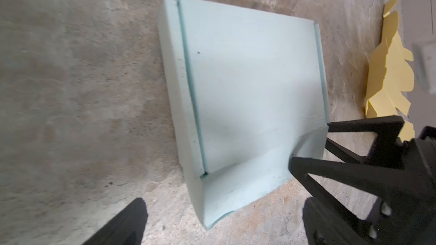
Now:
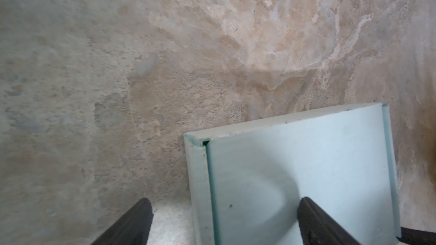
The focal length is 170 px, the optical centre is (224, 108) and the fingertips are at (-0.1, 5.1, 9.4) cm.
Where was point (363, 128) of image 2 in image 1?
[299, 35]
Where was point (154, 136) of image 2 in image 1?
[122, 8]
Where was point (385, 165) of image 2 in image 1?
[316, 66]
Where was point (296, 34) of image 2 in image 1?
out of view
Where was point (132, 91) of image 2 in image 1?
out of view
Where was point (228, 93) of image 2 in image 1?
out of view
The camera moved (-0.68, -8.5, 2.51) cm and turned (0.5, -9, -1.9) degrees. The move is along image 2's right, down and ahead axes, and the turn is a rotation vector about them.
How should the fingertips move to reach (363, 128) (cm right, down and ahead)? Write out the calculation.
Same point in image 1: (299, 35)
Lens distortion: small
Corrected for the turn = (299, 35) rotated by (-0.5, 9, 1.9) degrees = (336, 34)
Disparity in y = 34 - 128 = -94 px
Pixels from centre = 34 - 108 = -74 px
Depth = (focal length * move down - pixels from centre * move ahead) / disparity = (170 * (-8.5) - (-74) * 2.51) / (-94) = (-1445 - (-185.74)) / (-94) = -1259.26 / (-94) = 13.4 cm
Right of the camera ≈ 11.1 cm
Down from the camera ≈ 1.4 cm
Offset = (right, down, depth) - fingertips = (11.1, 1.4, 13.4) - (-0.1, 5.1, 9.4) = (11.2, -3.7, 4.0) cm
Between the fingers? no
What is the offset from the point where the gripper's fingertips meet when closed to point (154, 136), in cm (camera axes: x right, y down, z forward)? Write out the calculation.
Same point in image 1: (122, 8)
Lens distortion: small
Corrected for the turn = (122, 8) rotated by (-0.5, 9, 1.9) degrees = (159, 15)
Disparity in y = 15 - 136 = -121 px
Pixels from centre = 15 - 108 = -93 px
Depth = (focal length * move down - pixels from centre * move ahead) / disparity = (170 * (-8.5) - (-93) * 2.51) / (-121) = (-1445 - (-233.43)) / (-121) = -1211.57 / (-121) = 10.0 cm
Right of the camera = (x - centre x) * depth / focal length = (154 - 224) * 10.0 / 170 = -4.1 cm
Down from the camera = (y - centre y) * depth / focal length = (136 - 108) * 10.0 / 170 = 1.6 cm
Offset = (right, down, depth) - fingertips = (-4.1, 1.6, 10.0) - (-0.1, 5.1, 9.4) = (-4.0, -3.5, 0.6) cm
Between the fingers? no
